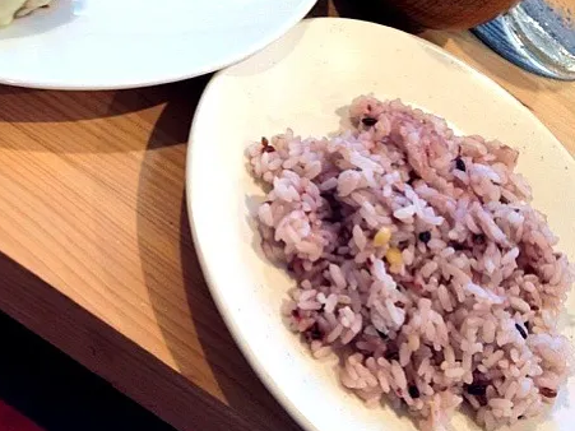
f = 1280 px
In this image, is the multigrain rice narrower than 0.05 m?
No

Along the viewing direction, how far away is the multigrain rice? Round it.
0.53 m

